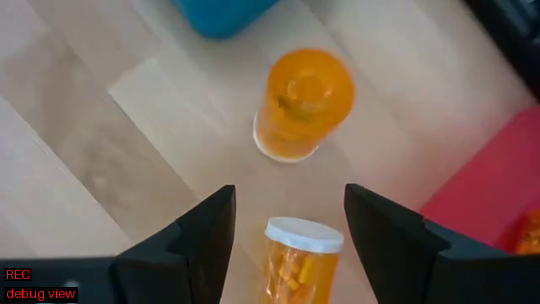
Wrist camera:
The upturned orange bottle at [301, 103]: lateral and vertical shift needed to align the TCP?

0 centimeters right / 3 centimeters up

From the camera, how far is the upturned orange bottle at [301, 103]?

12 centimeters

